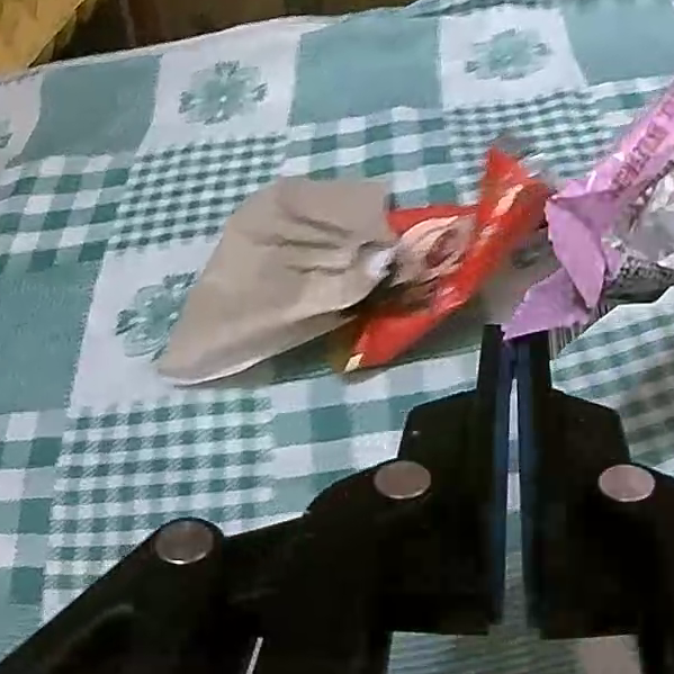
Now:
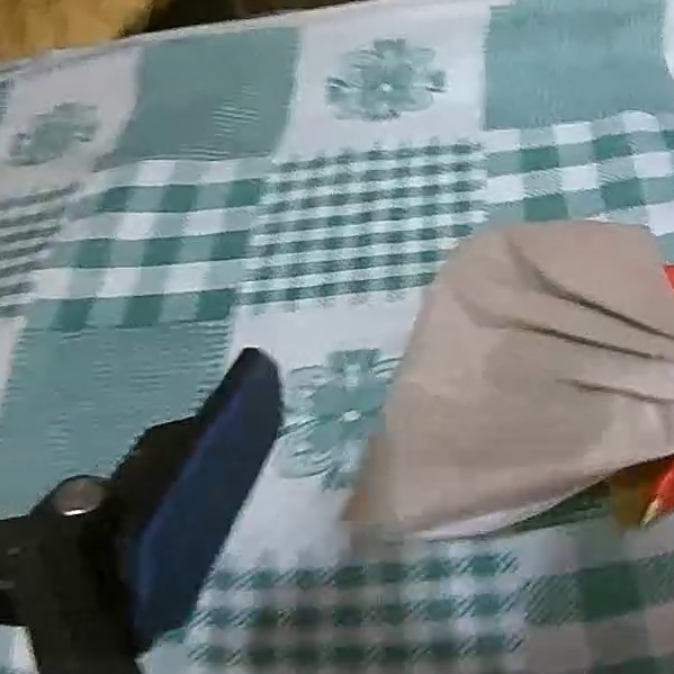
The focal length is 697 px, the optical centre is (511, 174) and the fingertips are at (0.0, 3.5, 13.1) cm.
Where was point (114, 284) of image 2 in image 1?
[22, 243]
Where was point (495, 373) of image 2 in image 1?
[261, 272]
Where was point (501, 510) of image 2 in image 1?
[250, 353]
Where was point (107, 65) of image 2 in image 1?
[16, 90]
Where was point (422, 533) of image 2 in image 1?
[206, 378]
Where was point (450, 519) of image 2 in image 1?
[221, 362]
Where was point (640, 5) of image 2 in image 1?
[422, 25]
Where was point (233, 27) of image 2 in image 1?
[113, 57]
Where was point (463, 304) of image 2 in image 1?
[243, 232]
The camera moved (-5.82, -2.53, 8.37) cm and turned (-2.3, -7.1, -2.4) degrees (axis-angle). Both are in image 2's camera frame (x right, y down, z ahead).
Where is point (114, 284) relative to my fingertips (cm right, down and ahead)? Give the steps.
Same point in image 1: (22, 243)
Lens distortion: large, but it has little effect on this depth
Without the rotation = (22, 243) rotated by (2.3, 7.1, 2.4) degrees = (140, 194)
Disparity in y = 194 - 284 = -90 px
Pixels from centre = 194 - 174 = 20 px
Depth = (focal length * move down - pixels from centre * move ahead) / disparity = (697 * (-2.53) - 20 * 8.37) / (-90) = (-1763.41 - 167.4) / (-90) = -1930.81 / (-90) = 21.5 cm
Right of the camera: about -14.1 cm
Down from the camera: about 3.8 cm
Offset = (right, down, depth) - fingertips = (-14.1, 3.8, 21.5) - (0.0, 3.5, 13.1) = (-14.1, 0.3, 8.4) cm
Between the fingers? no
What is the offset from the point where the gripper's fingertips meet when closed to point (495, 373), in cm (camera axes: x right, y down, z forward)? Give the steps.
Same point in image 1: (261, 272)
Lens distortion: too large to triangulate
Depth: about 15.4 cm
Right of the camera = (x - centre x) * depth / focal length = (495 - 511) * 15.4 / 697 = -0.4 cm
Down from the camera = (y - centre y) * depth / focal length = (373 - 174) * 15.4 / 697 = 4.4 cm
Offset = (right, down, depth) - fingertips = (-0.4, 4.4, 15.4) - (0.0, 3.5, 13.1) = (-0.4, 0.9, 2.3) cm
Between the fingers? no
